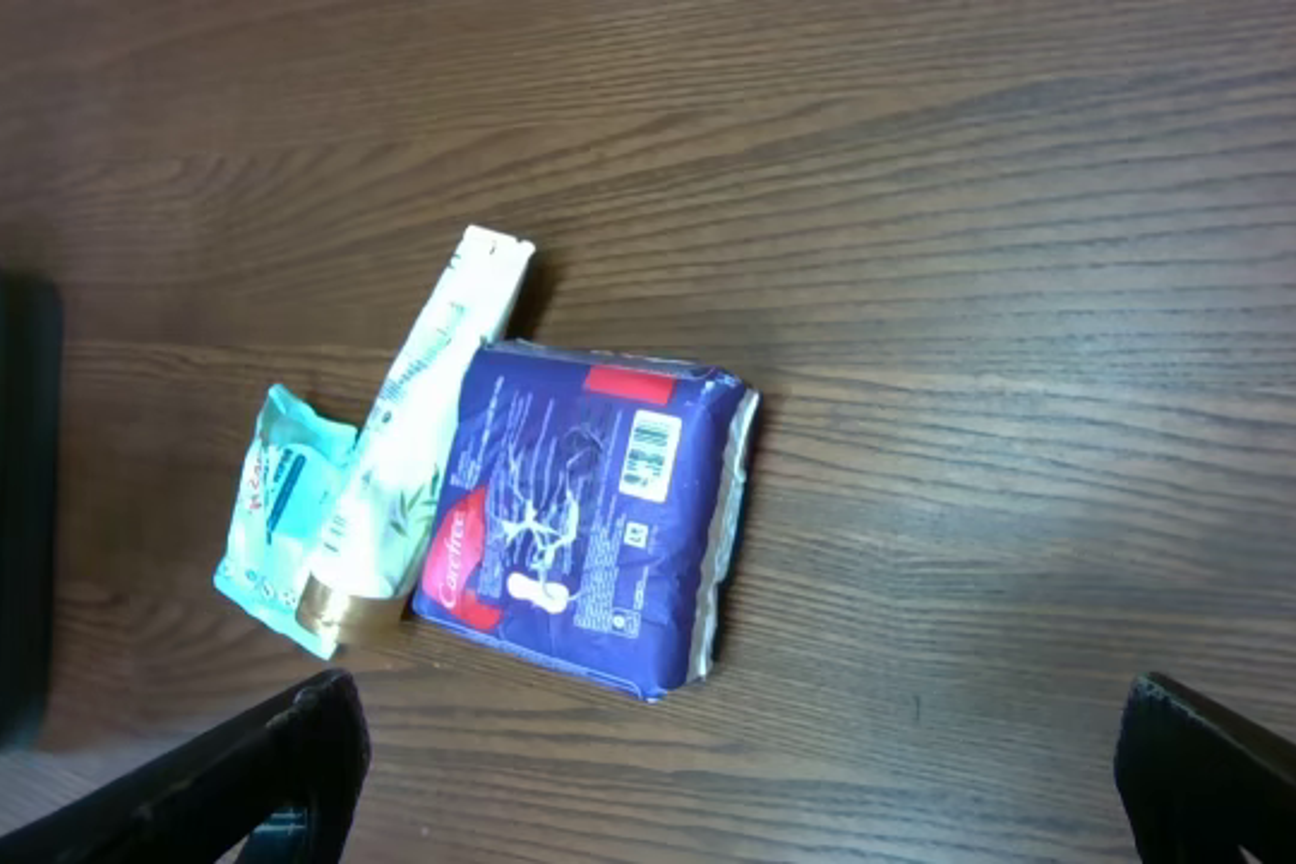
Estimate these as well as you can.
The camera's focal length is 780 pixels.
[request] A person faces the camera. To push the teal packet at <298, 452> toward the purple pack at <591, 490>, which way should they slide it, their left or right?
[reply] left
[request] If you scanned the image starting at its left edge, which would you reach last, the purple pack at <591, 490> or the teal packet at <298, 452>?
[reply] the purple pack
